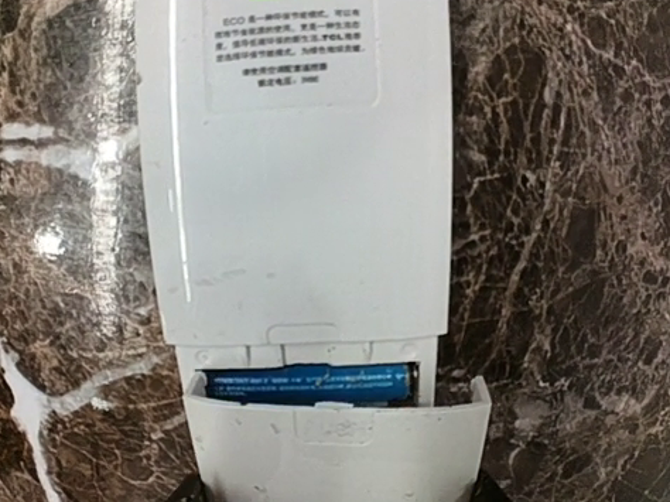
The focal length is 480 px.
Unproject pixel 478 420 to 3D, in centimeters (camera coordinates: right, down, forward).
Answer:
(2.5, 2.9, 7.8)

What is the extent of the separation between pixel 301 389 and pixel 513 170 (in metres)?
0.064

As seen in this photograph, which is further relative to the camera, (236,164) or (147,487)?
(147,487)

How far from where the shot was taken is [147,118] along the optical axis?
7.6 centimetres

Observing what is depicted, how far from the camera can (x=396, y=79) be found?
3.03 inches

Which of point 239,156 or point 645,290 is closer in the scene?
point 239,156

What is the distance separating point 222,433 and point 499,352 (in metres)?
0.066

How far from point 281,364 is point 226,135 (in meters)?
0.044

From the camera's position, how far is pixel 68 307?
0.333 feet

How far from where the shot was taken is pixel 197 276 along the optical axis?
0.276 ft

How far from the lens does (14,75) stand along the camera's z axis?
0.290ft

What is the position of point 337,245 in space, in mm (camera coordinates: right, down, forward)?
(0, -1, 84)

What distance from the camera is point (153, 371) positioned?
10.6 cm

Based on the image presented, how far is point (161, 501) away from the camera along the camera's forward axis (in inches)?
4.55

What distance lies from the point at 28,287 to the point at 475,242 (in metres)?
0.104

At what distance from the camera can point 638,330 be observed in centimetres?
11.0

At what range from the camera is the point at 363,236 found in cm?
8.3

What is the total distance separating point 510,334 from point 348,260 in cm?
4.9

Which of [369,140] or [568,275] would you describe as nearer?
[369,140]

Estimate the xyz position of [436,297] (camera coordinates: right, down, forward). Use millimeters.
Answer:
(19, 9, 87)
